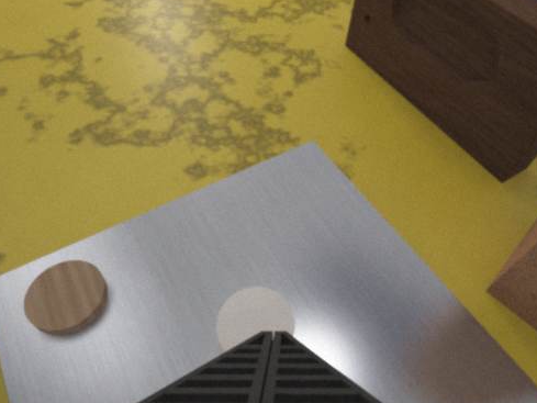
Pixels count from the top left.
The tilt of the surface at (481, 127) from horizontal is 90°.
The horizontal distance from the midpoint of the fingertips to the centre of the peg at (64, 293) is 4in.
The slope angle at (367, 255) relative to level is 0°.
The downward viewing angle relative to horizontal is 54°.
